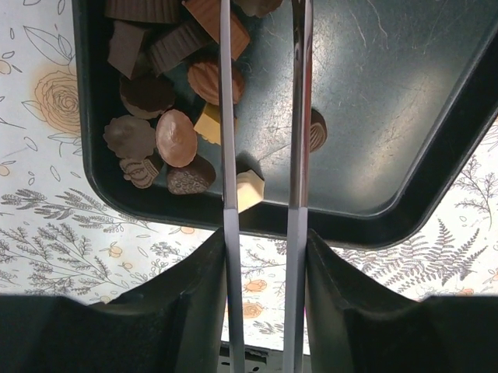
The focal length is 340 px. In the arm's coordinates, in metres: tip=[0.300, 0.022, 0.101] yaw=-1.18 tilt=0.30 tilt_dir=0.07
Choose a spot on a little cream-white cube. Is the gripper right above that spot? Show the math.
Little cream-white cube: pixel (250, 189)
Spot straight below the gripper: (254, 139)
Error right in the image ≈ -0.006 m
Error up in the image ≈ -0.025 m
Image right, in the arm's axes = (cos(yaw), sin(yaw)) = (cos(-1.18), sin(-1.18)) = (0.381, -0.925)
Image up, in the arm's axes = (-sin(yaw), cos(yaw)) = (0.925, 0.381)
Move = error right × image right + error up × image up = -0.006 × (0.381, -0.925) + (-0.025) × (0.925, 0.381) = (-0.025, -0.004) m
Target = tip + move = (0.300, 0.022) + (-0.025, -0.004) = (0.275, 0.018) m
Distance to move = √((-0.025)² + (-0.004)²) = 0.025 m
Lined up (within 0.02 m)? 0.025 ≥ 0.02, so no
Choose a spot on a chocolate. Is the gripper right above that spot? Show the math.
Chocolate: pixel (173, 141)
Spot straight below the gripper: (254, 139)
Error right in the image ≈ -0.051 m
Error up in the image ≈ 0.010 m
Image right, in the arm's axes = (cos(yaw), sin(yaw)) = (cos(-1.18), sin(-1.18)) = (0.381, -0.925)
Image up, in the arm's axes = (-sin(yaw), cos(yaw)) = (0.925, 0.381)
Move = error right × image right + error up × image up = -0.051 × (0.381, -0.925) + 0.010 × (0.925, 0.381) = (-0.010, 0.051) m
Target = tip + move = (0.300, 0.022) + (-0.010, 0.051) = (0.290, 0.073) m
Distance to move = √((-0.010)² + 0.051²) = 0.052 m
Lined up (within 0.02 m)? 0.052 ≥ 0.02, so no
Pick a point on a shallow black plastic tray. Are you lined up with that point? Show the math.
Shallow black plastic tray: pixel (422, 186)
Spot straight below the gripper: (254, 139)
Error right in the image ≈ 0.123 m
Error up in the image ≈ -0.037 m
Image right, in the arm's axes = (cos(yaw), sin(yaw)) = (cos(-1.18), sin(-1.18)) = (0.381, -0.925)
Image up, in the arm's axes = (-sin(yaw), cos(yaw)) = (0.925, 0.381)
Move = error right × image right + error up × image up = 0.123 × (0.381, -0.925) + (-0.037) × (0.925, 0.381) = (0.013, -0.128) m
Target = tip + move = (0.300, 0.022) + (0.013, -0.128) = (0.313, -0.106) m
Distance to move = √(0.013² + (-0.128)²) = 0.129 m
Lined up (within 0.02 m)? 0.129 ≥ 0.02, so no
